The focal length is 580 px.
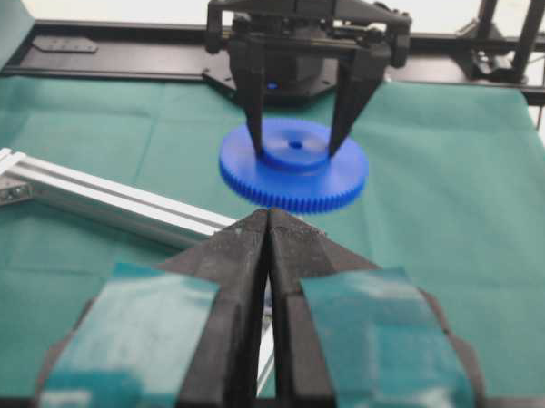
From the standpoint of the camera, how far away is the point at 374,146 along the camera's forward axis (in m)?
0.62

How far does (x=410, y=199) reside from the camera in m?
0.55

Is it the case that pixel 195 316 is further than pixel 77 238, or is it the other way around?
pixel 77 238

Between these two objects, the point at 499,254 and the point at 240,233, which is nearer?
the point at 240,233

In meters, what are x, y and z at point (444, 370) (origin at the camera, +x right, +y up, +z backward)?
(0.016, -0.015, -0.053)

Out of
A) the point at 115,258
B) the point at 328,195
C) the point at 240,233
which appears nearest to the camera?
the point at 240,233

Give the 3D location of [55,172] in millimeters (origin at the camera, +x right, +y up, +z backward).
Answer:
(-195, 28, -514)

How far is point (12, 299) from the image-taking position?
44.1 centimetres

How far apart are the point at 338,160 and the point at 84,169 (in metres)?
0.31

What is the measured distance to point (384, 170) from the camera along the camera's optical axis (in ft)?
1.93

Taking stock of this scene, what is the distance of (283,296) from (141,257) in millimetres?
428

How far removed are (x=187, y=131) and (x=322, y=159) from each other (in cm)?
30.2

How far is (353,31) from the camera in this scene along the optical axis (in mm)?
374

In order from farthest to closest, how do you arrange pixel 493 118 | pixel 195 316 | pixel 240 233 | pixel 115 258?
pixel 493 118 → pixel 115 258 → pixel 240 233 → pixel 195 316

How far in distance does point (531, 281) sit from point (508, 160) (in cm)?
17.4

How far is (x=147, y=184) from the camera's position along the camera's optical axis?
21.93 inches

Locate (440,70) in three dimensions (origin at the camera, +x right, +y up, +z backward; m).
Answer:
(0.224, 0.178, -0.773)

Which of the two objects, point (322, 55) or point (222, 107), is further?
point (222, 107)

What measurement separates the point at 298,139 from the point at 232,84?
0.34 m

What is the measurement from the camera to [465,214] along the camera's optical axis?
0.54 metres

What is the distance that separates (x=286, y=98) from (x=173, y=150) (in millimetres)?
156

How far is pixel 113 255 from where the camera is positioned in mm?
484

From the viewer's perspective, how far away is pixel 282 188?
34.1 centimetres
